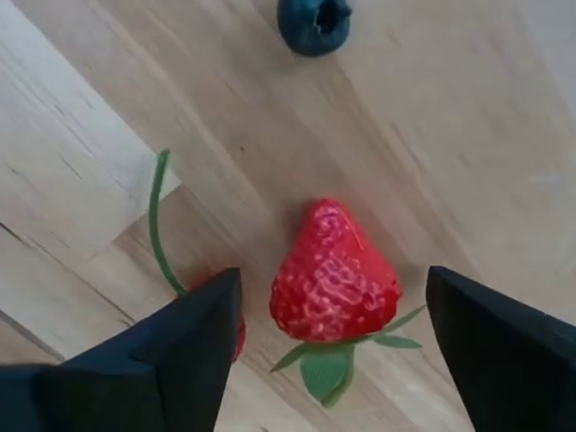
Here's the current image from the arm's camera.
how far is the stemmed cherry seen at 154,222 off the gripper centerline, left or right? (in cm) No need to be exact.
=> left: 5 cm
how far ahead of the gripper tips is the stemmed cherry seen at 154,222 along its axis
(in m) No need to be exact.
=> 0.01 m
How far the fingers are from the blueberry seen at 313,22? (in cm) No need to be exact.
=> 7 cm
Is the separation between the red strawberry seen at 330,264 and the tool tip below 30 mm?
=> yes
